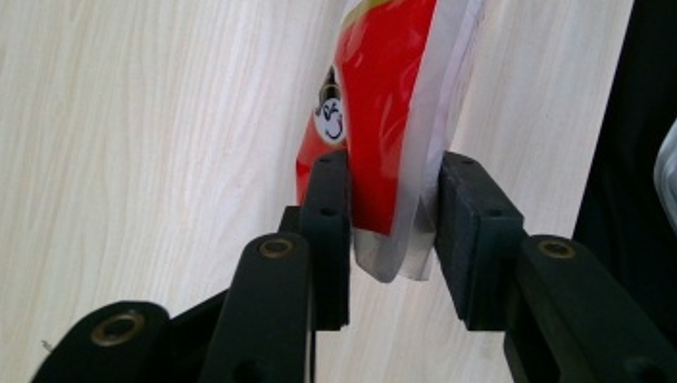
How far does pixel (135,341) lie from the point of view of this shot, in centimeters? 5.9 centimeters from the camera.
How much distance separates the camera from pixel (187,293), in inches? Somewhere near 13.4 inches.
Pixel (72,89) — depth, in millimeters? 357 millimeters, roughly.
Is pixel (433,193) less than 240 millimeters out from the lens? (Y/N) Y
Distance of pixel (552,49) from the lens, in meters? Roughly 0.294 meters.
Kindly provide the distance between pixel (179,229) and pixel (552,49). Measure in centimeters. Around 31.7 centimeters.
